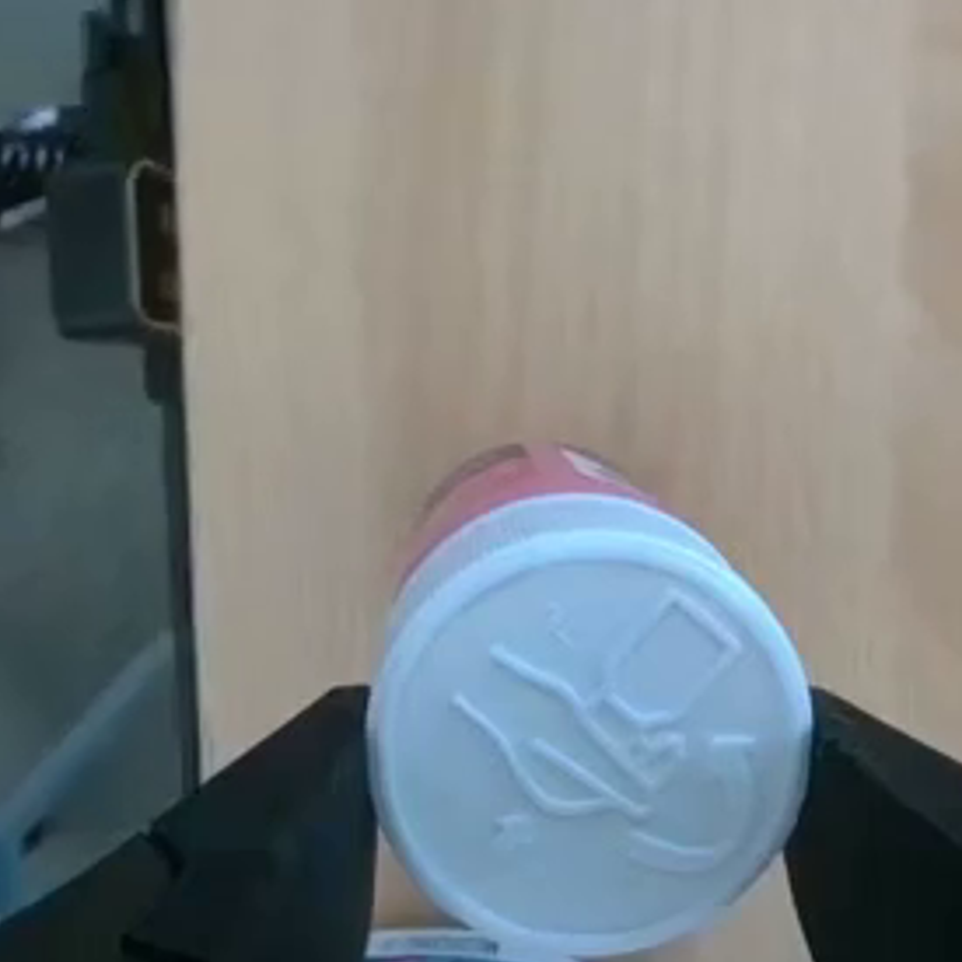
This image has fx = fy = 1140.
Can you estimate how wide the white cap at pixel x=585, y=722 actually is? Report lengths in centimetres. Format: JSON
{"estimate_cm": 3.8}
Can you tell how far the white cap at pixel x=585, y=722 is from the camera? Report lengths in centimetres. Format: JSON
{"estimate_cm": 9.6}
